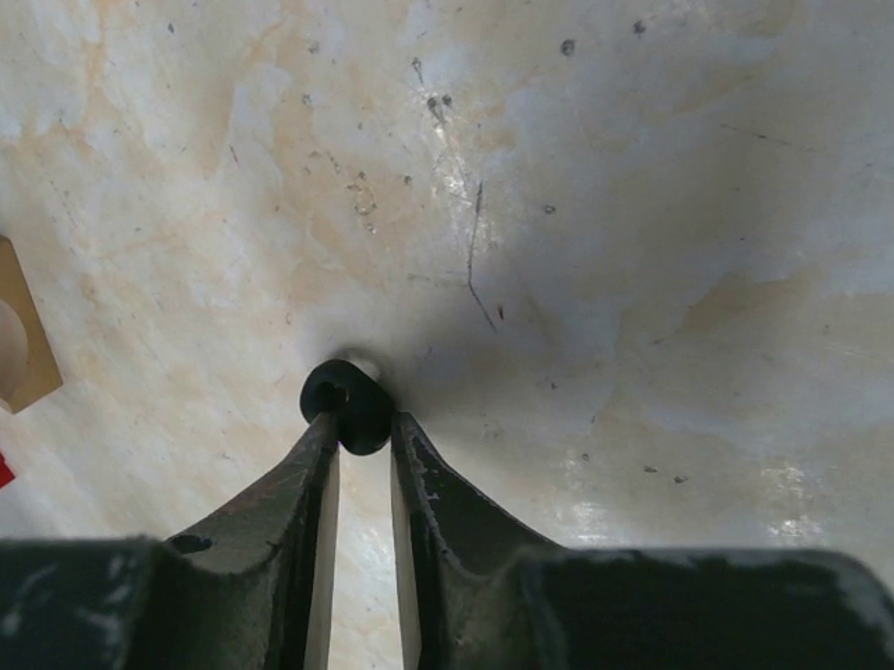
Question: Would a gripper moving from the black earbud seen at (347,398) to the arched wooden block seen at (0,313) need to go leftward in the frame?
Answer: Yes.

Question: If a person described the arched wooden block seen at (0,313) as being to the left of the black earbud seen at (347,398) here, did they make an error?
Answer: No.

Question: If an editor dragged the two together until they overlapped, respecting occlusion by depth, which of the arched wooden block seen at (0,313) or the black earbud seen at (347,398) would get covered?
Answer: The arched wooden block.

